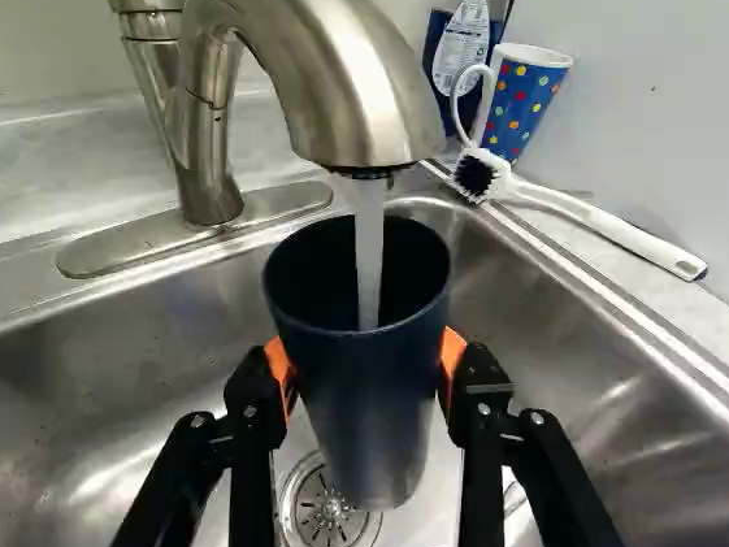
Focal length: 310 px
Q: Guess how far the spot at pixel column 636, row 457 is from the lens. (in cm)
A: 29.3 centimeters.
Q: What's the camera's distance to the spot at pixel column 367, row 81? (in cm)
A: 9.1 centimeters.
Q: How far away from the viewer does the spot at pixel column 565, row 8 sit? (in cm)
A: 34.8 centimeters.
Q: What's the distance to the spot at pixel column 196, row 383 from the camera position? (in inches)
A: 14.2 inches.
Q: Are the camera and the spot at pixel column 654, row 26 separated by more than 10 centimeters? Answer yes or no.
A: Yes.
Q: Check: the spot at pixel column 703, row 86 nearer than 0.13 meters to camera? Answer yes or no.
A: No.
